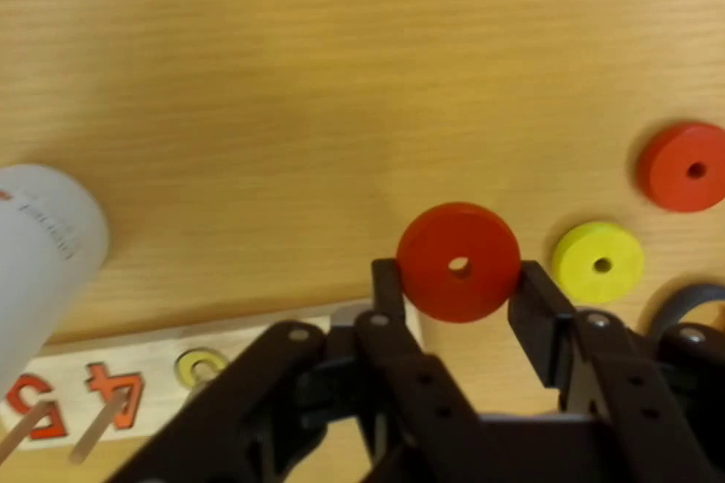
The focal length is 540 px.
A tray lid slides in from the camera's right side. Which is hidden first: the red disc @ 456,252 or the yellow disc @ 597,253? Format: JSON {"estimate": "the yellow disc"}
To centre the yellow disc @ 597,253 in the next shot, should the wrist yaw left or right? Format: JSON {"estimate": "right"}
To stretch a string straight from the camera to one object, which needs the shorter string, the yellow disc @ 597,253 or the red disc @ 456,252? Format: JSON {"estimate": "the red disc"}
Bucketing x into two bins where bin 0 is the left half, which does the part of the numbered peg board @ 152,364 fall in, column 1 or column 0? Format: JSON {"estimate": "column 0"}
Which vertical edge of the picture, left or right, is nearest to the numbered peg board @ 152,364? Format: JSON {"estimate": "left"}
